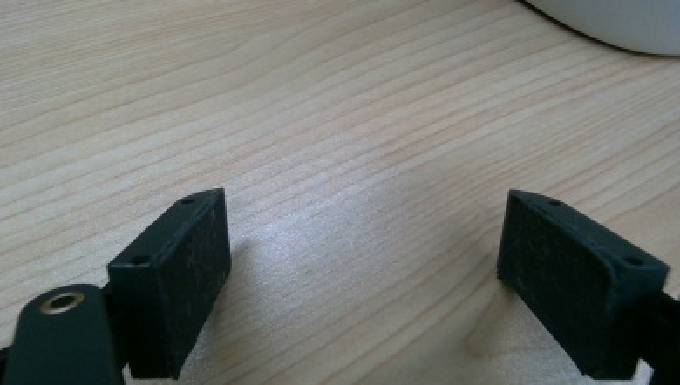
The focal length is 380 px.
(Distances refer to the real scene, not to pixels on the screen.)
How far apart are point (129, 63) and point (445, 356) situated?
143mm

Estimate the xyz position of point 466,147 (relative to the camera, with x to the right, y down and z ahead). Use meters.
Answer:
(0.041, -0.015, 0.123)

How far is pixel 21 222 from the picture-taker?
10.4 centimetres

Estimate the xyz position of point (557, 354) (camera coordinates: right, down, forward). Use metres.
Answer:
(0.053, 0.040, 0.094)

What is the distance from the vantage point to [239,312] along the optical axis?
0.095 metres

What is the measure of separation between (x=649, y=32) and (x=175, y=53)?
6.83 inches

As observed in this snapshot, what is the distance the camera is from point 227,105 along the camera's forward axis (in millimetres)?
128

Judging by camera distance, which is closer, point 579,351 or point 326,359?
point 579,351

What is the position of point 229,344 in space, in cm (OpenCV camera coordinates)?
(-2.7, 3.7, 9.1)

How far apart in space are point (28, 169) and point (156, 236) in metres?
0.080

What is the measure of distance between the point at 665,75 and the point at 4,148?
0.231 metres

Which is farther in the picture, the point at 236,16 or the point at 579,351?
the point at 236,16

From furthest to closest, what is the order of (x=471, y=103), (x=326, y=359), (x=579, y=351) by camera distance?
(x=471, y=103)
(x=326, y=359)
(x=579, y=351)

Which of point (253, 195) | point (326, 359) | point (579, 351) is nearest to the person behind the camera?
point (579, 351)

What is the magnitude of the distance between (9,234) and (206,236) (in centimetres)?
7.1

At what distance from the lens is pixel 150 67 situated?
13.6cm

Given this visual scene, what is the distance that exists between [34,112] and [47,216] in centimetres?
4.4

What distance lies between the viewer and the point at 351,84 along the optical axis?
13.5 cm

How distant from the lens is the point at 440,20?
0.155m

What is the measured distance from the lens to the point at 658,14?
0.438 feet

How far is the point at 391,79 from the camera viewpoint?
137mm

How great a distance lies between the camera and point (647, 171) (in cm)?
12.1

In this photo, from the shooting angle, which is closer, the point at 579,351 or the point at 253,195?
the point at 579,351
